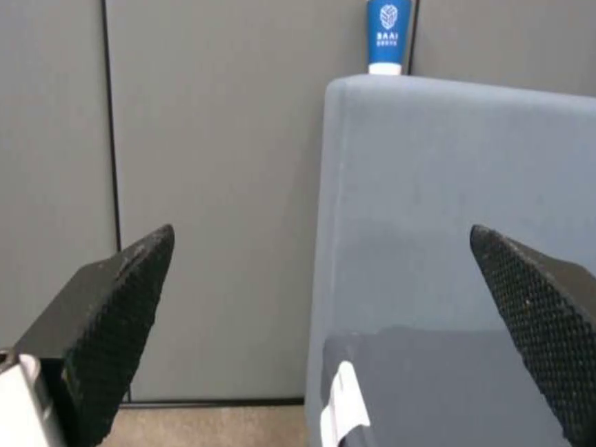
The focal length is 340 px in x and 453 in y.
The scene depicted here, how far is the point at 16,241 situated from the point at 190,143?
0.367 metres

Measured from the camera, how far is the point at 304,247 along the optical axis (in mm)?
706

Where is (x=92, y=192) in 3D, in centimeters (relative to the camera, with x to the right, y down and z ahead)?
(-38.7, -4.3, 62.2)

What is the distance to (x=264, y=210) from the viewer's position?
26.49 inches

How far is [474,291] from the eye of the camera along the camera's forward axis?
553 mm

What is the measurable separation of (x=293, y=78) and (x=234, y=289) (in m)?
0.343

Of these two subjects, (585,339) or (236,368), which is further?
(236,368)

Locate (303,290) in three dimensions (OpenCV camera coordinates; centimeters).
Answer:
(1.2, 10.9, 73.3)

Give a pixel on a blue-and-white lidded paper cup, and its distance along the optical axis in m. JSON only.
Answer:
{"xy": [388, 28], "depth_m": 0.545}

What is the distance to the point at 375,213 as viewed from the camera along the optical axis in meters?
0.525

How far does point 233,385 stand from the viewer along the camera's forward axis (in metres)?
0.781

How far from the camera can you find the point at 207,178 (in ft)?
2.107

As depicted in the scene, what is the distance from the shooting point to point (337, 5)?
58.9 cm

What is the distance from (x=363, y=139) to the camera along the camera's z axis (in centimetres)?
51.1

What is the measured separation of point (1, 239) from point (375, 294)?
0.696 meters

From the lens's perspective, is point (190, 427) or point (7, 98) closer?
point (7, 98)

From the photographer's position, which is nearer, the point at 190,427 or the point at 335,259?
the point at 335,259

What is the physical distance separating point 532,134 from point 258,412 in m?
0.688
